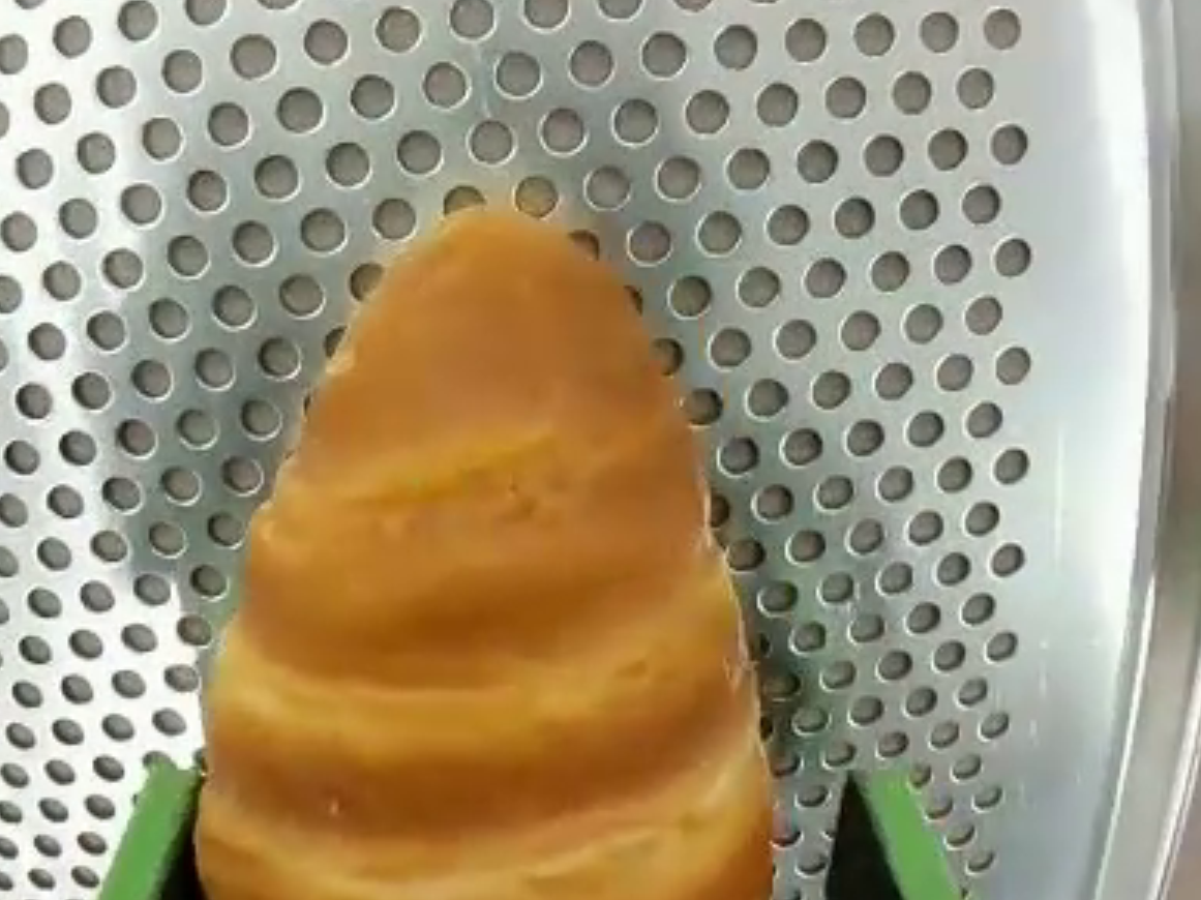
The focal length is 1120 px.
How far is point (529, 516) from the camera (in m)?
0.103
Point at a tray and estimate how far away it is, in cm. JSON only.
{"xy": [4, 94], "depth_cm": 11.6}
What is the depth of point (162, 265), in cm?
12.5
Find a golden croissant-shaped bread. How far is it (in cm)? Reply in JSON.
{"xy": [485, 833], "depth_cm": 10.4}
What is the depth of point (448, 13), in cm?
11.5
